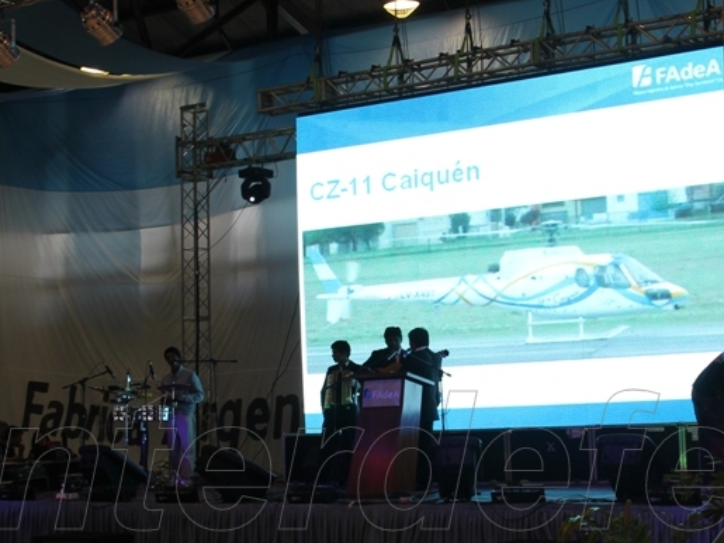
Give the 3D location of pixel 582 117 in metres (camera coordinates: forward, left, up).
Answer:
(10.96, -1.95, 1.36)

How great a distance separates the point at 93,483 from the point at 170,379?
202cm

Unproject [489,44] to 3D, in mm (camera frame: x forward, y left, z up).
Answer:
(12710, -1304, 2312)

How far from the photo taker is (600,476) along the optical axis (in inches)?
374

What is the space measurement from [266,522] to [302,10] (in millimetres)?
8169

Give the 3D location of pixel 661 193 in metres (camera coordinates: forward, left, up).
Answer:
(10.43, -2.54, 0.66)

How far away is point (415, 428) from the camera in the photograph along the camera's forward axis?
9001mm

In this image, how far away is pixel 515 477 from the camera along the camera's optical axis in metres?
10.2

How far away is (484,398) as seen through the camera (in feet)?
37.0

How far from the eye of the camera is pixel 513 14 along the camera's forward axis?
12.6 metres

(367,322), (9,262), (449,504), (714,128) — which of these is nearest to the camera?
(449,504)

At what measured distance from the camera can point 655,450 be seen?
7.72m

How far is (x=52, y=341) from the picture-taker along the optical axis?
15016mm

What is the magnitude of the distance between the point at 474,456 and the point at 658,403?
6.27 ft

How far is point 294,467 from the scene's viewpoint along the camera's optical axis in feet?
34.0

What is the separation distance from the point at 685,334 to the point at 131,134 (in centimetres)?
762

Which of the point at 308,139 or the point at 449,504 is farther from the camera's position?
the point at 308,139

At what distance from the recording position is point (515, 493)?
769 centimetres

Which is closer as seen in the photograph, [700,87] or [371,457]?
[371,457]

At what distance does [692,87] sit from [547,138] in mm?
1392

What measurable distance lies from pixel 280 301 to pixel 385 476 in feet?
17.9

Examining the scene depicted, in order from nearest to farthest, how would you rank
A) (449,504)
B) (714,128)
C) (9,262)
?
(449,504) → (714,128) → (9,262)

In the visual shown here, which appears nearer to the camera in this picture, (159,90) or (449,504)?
(449,504)
